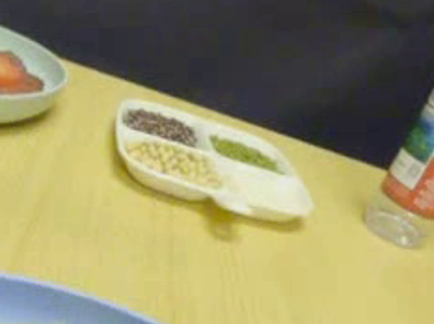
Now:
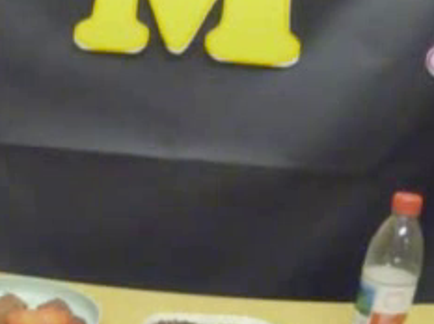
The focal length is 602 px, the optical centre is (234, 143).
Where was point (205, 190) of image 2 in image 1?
out of view
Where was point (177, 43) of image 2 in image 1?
out of view
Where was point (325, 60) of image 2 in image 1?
out of view
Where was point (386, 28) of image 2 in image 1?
out of view
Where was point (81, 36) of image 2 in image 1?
out of view
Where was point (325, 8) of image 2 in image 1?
out of view
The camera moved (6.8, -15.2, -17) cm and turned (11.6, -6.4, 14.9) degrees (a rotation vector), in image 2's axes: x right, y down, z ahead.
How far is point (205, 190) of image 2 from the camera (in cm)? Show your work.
In image 1: out of view, so can't triangulate
Estimated depth ≈ 93.9 cm
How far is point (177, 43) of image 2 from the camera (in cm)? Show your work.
In image 1: out of view, so can't triangulate
Estimated depth ≈ 92.3 cm
